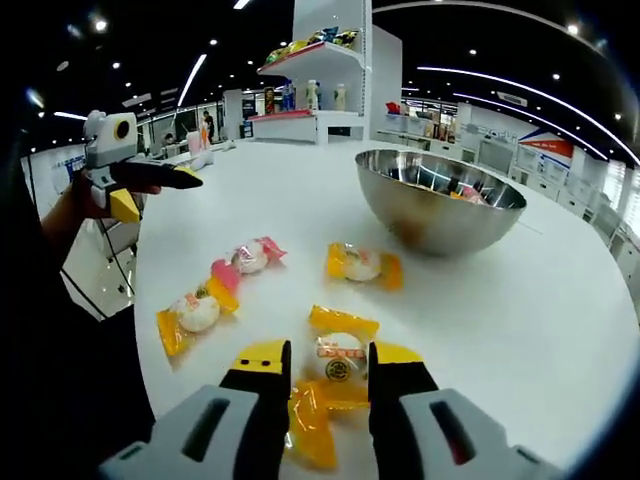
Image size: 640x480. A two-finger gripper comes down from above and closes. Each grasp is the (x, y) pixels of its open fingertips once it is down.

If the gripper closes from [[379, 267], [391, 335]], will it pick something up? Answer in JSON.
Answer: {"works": false, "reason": "finger_hits_object"}

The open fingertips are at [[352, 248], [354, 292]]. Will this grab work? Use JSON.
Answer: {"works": true}

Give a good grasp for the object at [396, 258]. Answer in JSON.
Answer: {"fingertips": [[363, 246], [365, 300]]}

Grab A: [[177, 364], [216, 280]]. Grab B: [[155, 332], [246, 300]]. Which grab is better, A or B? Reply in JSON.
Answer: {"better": "B", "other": "finger_hits_object"}

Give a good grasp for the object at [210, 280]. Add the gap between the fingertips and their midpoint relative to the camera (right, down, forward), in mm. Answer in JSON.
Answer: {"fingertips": [[209, 264], [292, 266]], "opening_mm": 89, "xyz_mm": [-79, 24, 194]}

